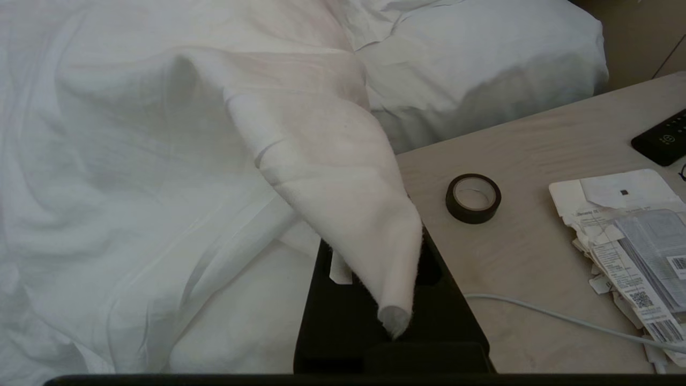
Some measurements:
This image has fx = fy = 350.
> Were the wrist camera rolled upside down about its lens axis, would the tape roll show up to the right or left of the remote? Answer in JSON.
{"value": "right"}
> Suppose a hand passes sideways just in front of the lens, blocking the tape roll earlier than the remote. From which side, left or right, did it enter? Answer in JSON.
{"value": "left"}
